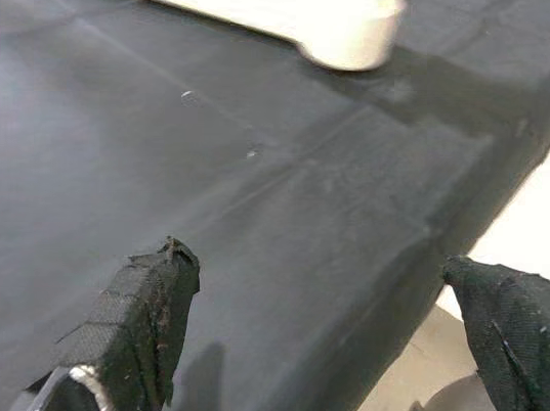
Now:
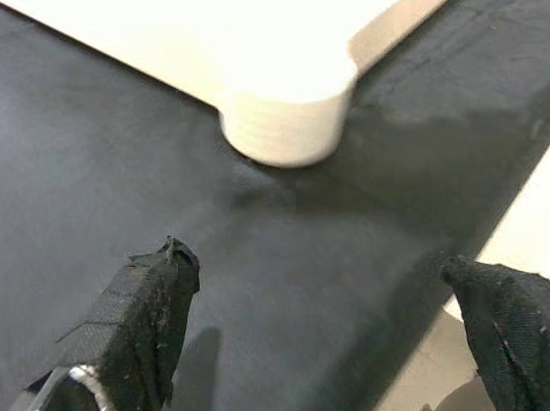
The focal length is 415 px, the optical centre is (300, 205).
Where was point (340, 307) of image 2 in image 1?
[326, 289]
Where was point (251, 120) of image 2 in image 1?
moved
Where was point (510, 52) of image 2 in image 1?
[501, 56]
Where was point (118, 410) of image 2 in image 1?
on the gripper
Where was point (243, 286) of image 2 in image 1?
[237, 269]
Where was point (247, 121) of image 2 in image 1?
moved
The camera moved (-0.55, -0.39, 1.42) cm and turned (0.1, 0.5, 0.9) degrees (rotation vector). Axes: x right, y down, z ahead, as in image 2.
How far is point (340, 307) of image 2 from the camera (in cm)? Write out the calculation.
Same point in image 1: (326, 289)
Lens distortion: small
Corrected for the turn = (326, 289) rotated by (-0.1, -0.5, -0.9) degrees = (324, 289)
Shift in y = 289 - 307 = -18 px
Pixels from centre = 289 - 205 = 84 px
Depth = (focal length * move down - pixels from centre * move ahead) / shift = (415 * (-0.39) - 84 * 1.42) / (-18) = (-161.85 - 119.28) / (-18) = -281.13 / (-18) = 15.6 cm
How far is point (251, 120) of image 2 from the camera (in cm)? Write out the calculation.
Same point in image 1: it moved, so can't triangulate
Depth: about 18.7 cm
